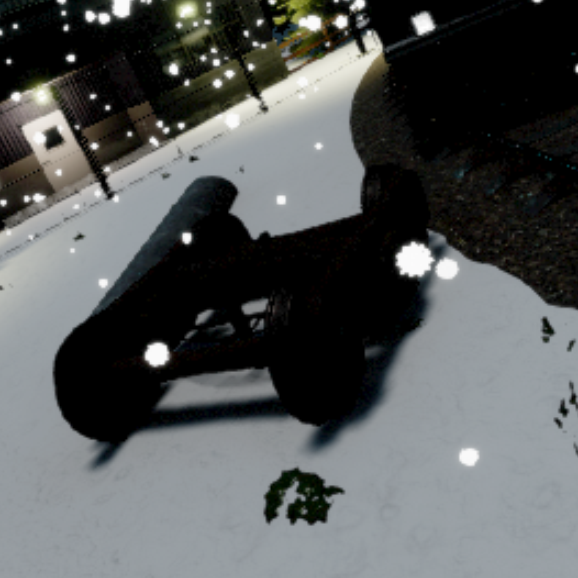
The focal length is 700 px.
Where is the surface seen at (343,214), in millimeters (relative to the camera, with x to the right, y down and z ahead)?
(691, -987, 8780)

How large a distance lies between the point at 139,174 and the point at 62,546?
1566cm

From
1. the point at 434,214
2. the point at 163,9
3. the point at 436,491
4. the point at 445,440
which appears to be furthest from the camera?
the point at 163,9

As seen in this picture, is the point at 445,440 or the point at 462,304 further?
the point at 462,304

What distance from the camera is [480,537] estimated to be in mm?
3603

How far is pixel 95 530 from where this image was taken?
5.11 m

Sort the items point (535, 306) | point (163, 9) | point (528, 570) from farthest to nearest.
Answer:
point (163, 9) → point (535, 306) → point (528, 570)

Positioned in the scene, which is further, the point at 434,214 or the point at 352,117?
the point at 352,117

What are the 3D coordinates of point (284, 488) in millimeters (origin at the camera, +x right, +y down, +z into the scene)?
(-21, 1087, 4280)

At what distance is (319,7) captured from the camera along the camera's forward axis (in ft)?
94.7

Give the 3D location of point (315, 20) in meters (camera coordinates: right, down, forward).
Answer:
(0.30, -3.05, 7.55)

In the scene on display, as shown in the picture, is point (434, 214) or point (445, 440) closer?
point (445, 440)

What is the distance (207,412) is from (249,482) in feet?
3.80

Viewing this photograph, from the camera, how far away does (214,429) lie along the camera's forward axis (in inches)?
219

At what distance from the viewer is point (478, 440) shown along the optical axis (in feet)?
13.7

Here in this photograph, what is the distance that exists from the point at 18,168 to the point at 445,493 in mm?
22237

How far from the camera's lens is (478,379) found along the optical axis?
467cm

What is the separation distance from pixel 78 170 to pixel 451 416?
2218cm

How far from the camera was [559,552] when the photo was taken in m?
3.34

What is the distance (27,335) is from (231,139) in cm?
966

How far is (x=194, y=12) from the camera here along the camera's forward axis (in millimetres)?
24106

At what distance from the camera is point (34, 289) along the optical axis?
12.5 meters

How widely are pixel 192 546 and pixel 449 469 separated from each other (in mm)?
1599
